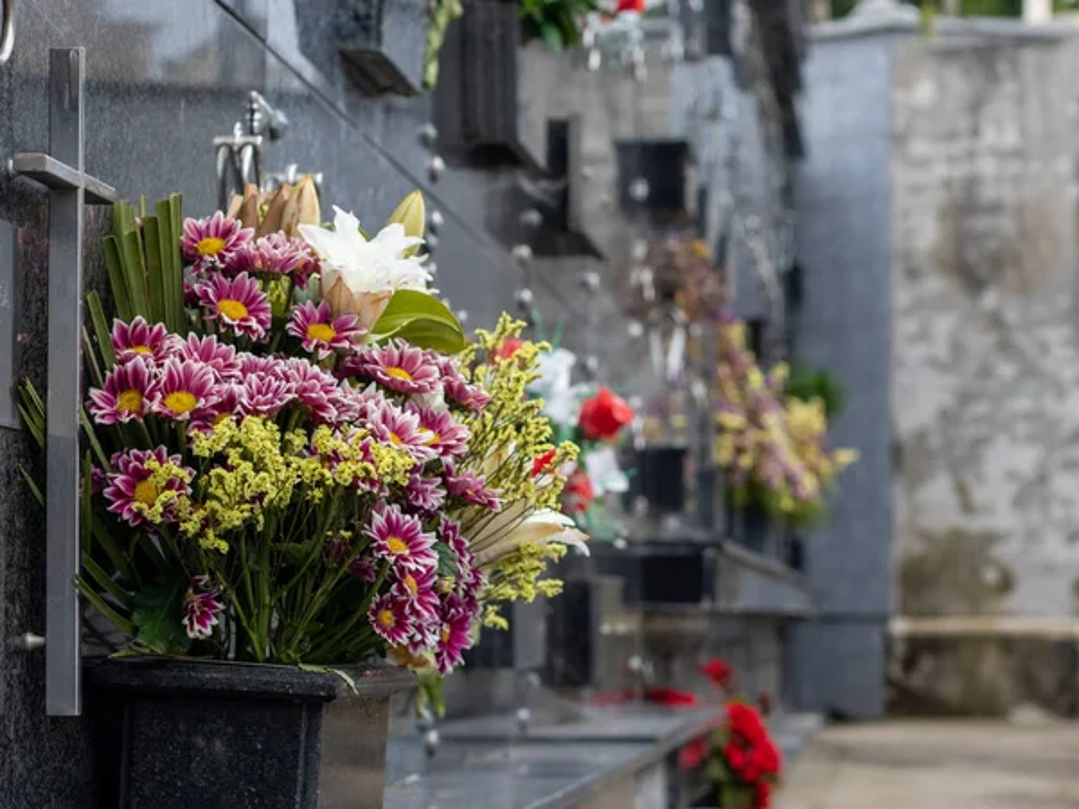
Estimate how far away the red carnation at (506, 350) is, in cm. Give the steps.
Edges: (494, 359), (520, 338)
Actual span ~ 7.0 cm
Span in the image = sqrt((520 - 494)**2 + (359 - 338)**2) = 33 px
Focal length ~ 2120 px
Depth = focal length * actual span / span in the image = 2120 * 7.0 / 33 = 449.7 cm
